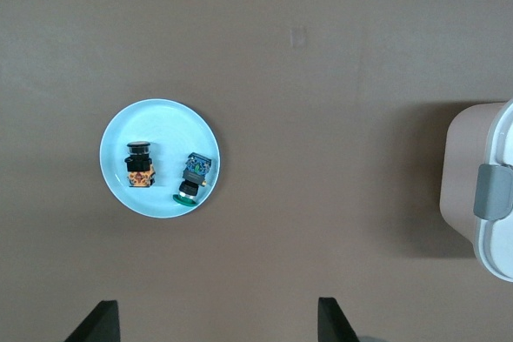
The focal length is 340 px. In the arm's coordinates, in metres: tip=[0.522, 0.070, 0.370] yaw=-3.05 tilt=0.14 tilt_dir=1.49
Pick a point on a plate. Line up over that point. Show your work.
Plate: pixel (176, 132)
Spot straight below the gripper: (240, 163)
Gap right in the picture ≈ -0.099 m
Gap up in the picture ≈ 0.049 m
Picture right, in the arm's axes = (cos(yaw), sin(yaw)) = (cos(-3.05), sin(-3.05)) = (-0.996, -0.091)
Picture up, in the arm's axes = (-sin(yaw), cos(yaw)) = (0.091, -0.996)
Move = gap right * picture right + gap up * picture up = -0.099 * (-0.996, -0.091) + 0.049 * (0.091, -0.996) = (0.103, -0.040) m
New position = tip + move = (0.522, 0.070) + (0.103, -0.040) = (0.625, 0.030) m
Distance to move = sqrt(0.103^2 + (-0.040)^2) = 0.110 m
Lined up before moving (within 0.02 m)? 0.110 >= 0.02, so no
